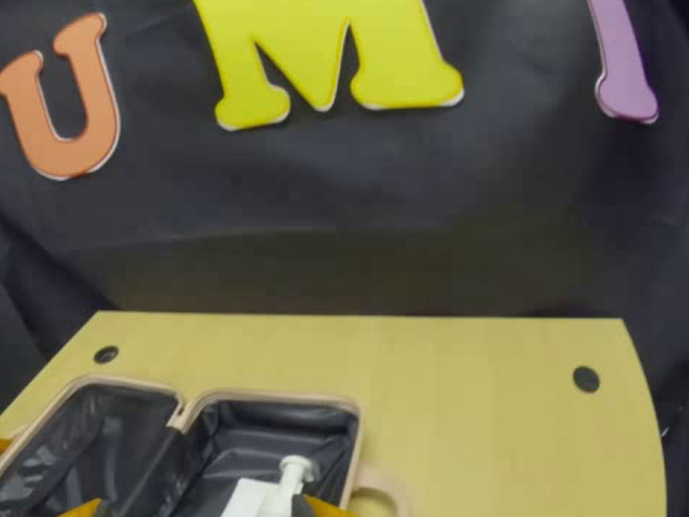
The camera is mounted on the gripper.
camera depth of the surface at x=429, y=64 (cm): 64
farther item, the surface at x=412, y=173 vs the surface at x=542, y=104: surface at x=412, y=173
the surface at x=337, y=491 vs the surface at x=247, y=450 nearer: surface at x=337, y=491
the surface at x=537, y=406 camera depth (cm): 59
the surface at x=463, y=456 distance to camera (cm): 53
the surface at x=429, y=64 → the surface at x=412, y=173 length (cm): 19
